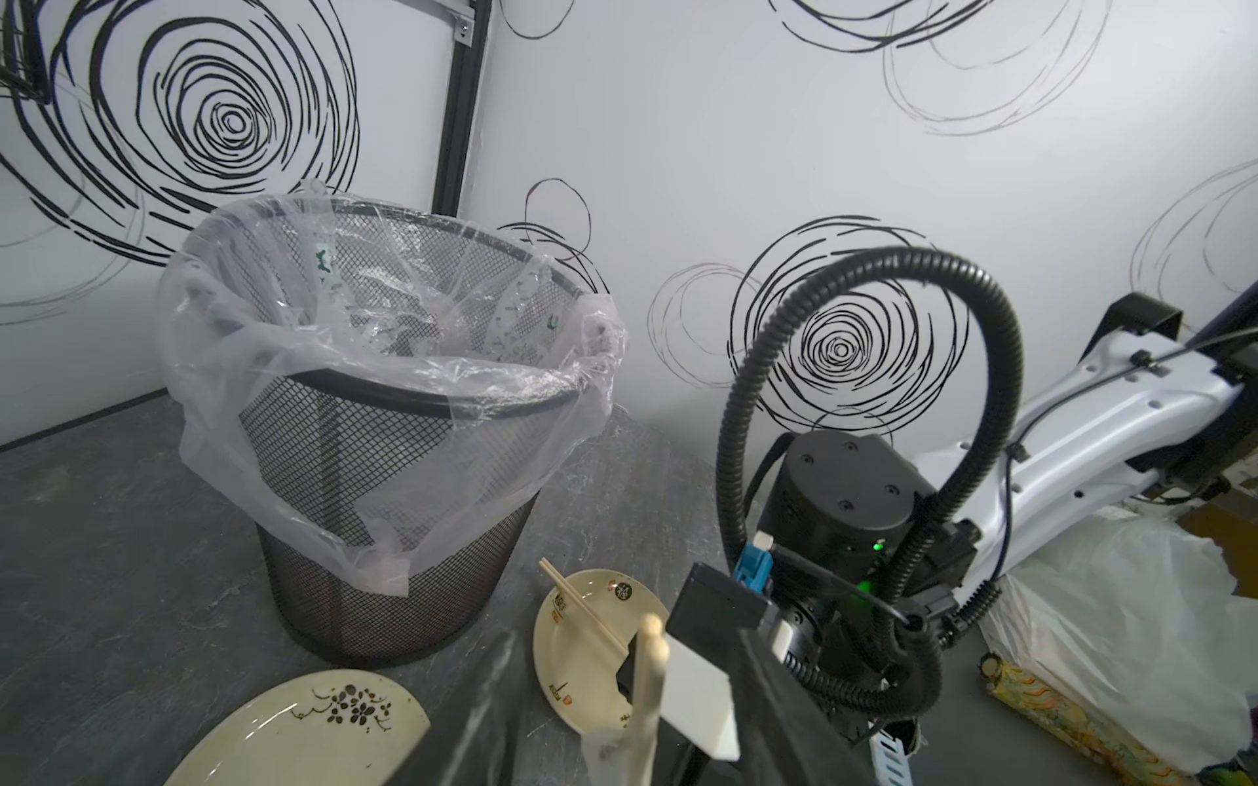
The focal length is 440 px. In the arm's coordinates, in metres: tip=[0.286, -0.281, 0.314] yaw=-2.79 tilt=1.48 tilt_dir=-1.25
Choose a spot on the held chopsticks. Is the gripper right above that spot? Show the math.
Held chopsticks: pixel (646, 674)
Where the gripper would land: (625, 646)
Gap right in the image ≈ 0.004 m
Gap up in the image ≈ -0.006 m
Image right, in the arm's axes = (cos(yaw), sin(yaw)) = (cos(-2.79), sin(-2.79)) = (-0.939, -0.344)
Image up, in the arm's axes = (-sin(yaw), cos(yaw)) = (0.344, -0.939)
Move = gap right × image right + gap up × image up = 0.004 × (-0.939, -0.344) + (-0.006) × (0.344, -0.939) = (-0.006, 0.004) m
Goal = tip + move = (0.286, -0.281) + (-0.006, 0.004) = (0.280, -0.277) m
Length of the move = √((-0.006)² + 0.004²) = 0.007 m
Lined up (within 0.02 m)? 0.007 < 0.02, so yes
